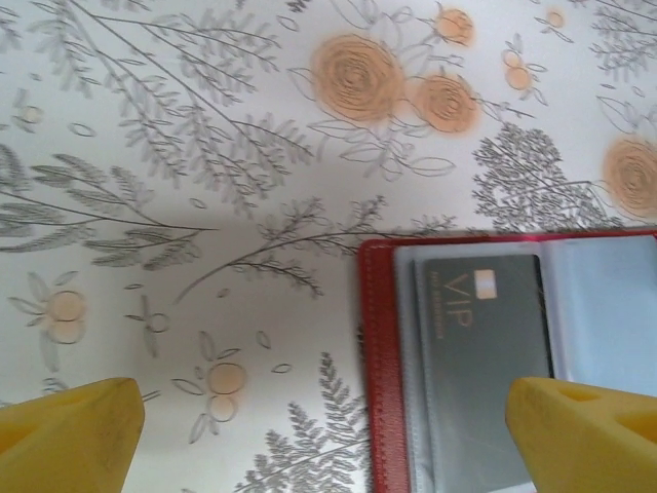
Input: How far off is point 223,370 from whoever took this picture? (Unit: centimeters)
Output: 14.0 centimetres from the camera.
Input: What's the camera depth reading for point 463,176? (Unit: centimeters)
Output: That's 17.3 centimetres.
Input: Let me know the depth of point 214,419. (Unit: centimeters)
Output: Approximately 13.7 centimetres.
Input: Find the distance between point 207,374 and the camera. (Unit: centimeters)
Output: The camera is 13.9 centimetres from point 207,374.
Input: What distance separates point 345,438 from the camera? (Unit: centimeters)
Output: 14.6 centimetres.
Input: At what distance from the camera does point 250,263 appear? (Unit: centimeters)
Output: I'd estimate 14.7 centimetres.
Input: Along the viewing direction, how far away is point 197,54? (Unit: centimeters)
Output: I'd estimate 15.4 centimetres.
